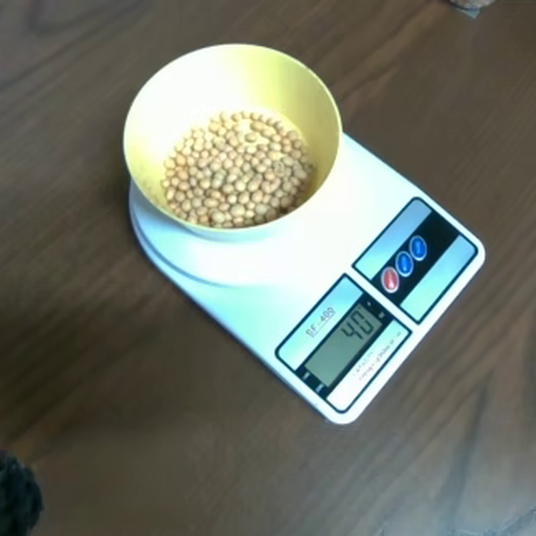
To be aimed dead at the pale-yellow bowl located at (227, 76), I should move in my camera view up.
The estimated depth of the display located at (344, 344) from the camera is 0.323 meters.
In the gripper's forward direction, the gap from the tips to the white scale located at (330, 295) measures 0.226 meters.
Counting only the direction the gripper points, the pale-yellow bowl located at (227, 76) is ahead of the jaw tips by 0.280 meters.
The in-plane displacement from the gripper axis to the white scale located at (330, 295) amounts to 0.022 meters right and 0.071 meters down.
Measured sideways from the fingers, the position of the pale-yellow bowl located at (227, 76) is 0.041 meters left.
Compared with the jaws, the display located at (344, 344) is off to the right.
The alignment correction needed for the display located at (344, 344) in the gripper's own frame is 0.030 meters right and 0.095 meters down.
